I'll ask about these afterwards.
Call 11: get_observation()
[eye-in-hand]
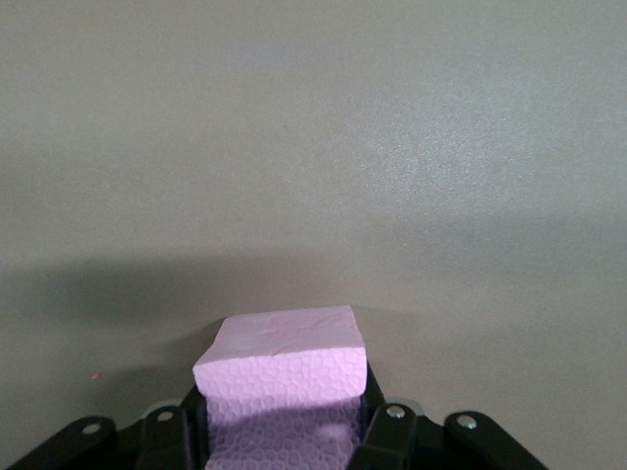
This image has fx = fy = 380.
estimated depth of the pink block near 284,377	12.4 centimeters.
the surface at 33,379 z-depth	18.1 centimeters.
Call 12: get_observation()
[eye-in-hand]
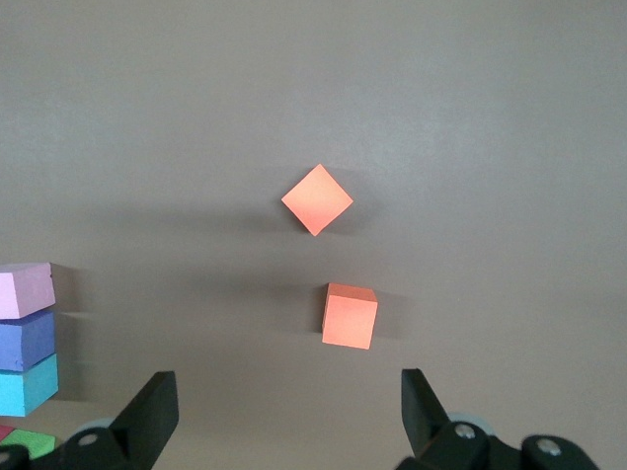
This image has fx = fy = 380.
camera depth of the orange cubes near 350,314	46.3 centimeters.
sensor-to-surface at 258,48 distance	47.8 centimeters.
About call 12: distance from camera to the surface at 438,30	46.7 centimeters.
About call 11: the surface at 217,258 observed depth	18.6 centimeters.
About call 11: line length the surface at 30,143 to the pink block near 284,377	16.4 centimeters.
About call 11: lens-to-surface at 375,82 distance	18.6 centimeters.
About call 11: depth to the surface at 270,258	18.7 centimeters.
